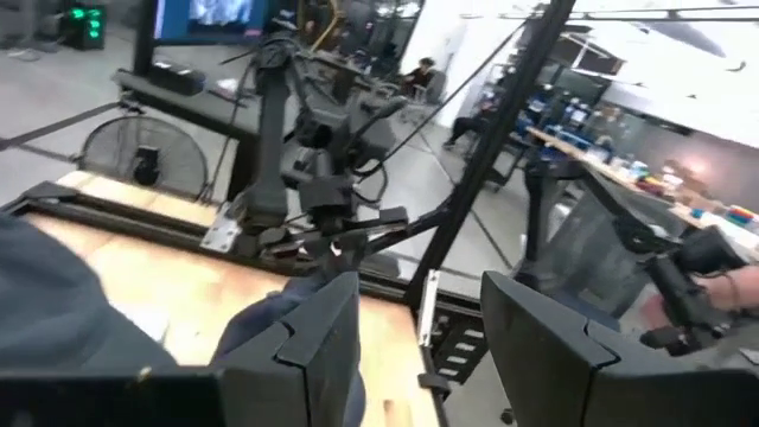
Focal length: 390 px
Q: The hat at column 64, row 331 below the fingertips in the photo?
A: Yes.
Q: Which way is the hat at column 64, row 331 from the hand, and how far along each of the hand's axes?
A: Shift 23.0 centimetres left, 10.8 centimetres down and 12.2 centimetres forward.
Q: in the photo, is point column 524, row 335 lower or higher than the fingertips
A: In the photo, point column 524, row 335 appears lower than the fingertips.
